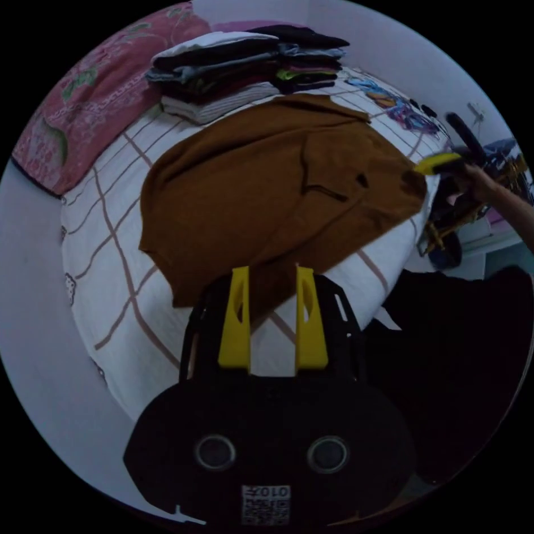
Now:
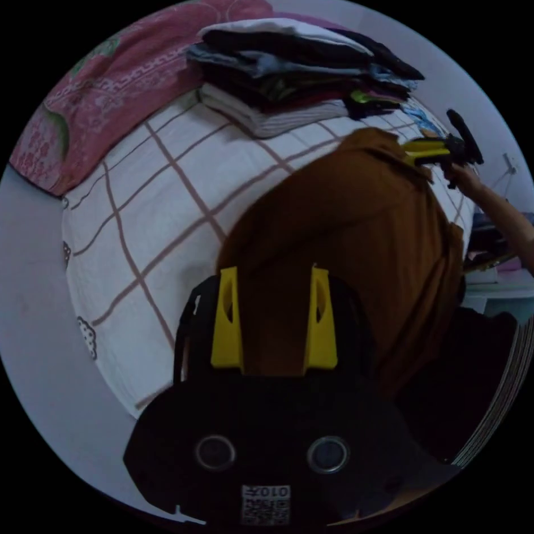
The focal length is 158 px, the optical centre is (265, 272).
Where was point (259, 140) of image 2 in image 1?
[202, 125]
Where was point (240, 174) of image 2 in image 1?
hidden
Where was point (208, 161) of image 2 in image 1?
[164, 147]
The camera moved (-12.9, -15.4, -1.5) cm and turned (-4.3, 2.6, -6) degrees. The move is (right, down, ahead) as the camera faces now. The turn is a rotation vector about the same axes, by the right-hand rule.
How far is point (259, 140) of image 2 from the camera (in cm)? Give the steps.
Same point in image 1: (202, 125)
Lens distortion: too large to triangulate
Depth by eye: about 28.1 cm
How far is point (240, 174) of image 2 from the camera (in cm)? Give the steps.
Same point in image 1: hidden, so can't triangulate
Depth by eye: about 27.1 cm
